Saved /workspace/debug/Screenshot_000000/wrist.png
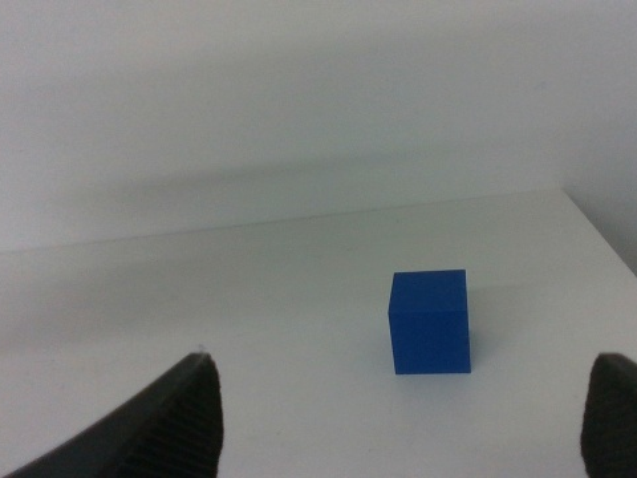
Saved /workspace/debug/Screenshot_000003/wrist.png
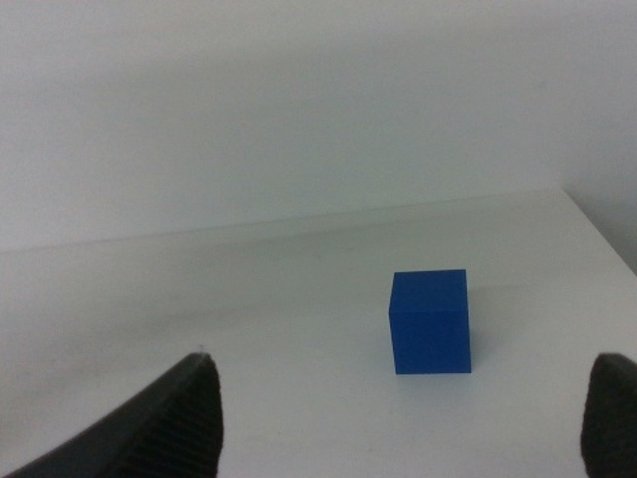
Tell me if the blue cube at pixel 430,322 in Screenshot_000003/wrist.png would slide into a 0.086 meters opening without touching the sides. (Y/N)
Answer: Y
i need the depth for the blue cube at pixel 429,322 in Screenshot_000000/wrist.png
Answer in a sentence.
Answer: Relative to the camera, the blue cube at pixel 429,322 in Screenshot_000000/wrist.png sits at a depth of 0.370 meters.
